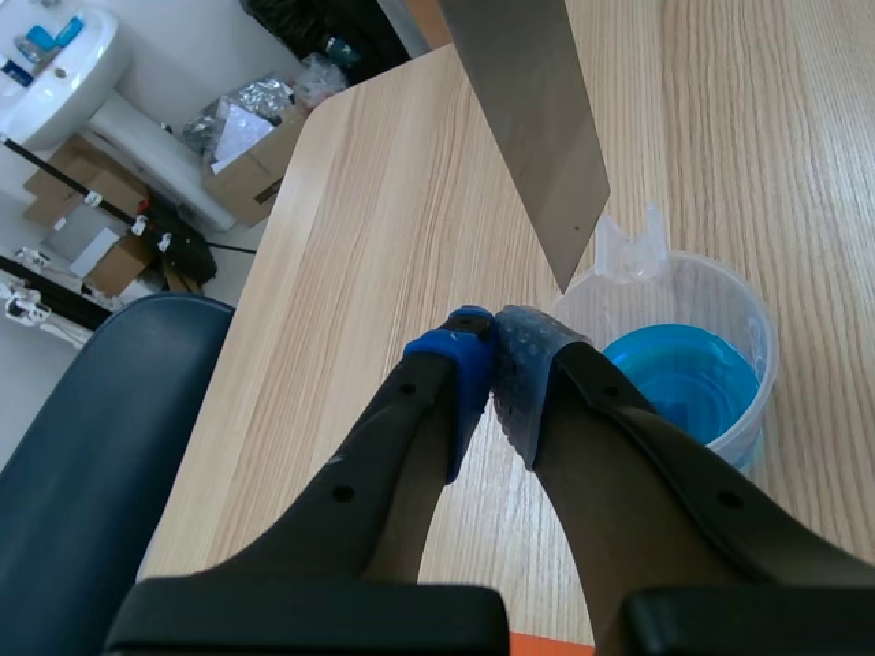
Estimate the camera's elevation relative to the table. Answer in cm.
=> 28.0
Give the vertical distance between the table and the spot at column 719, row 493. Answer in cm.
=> 20.6
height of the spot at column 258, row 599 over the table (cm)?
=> 23.9
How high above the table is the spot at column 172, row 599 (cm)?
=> 24.4
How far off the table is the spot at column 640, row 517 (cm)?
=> 20.0
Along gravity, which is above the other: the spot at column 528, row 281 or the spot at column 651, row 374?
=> spot at column 651, row 374
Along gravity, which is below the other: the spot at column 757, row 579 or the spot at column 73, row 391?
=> spot at column 73, row 391
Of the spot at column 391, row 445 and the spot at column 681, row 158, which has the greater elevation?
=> spot at column 391, row 445
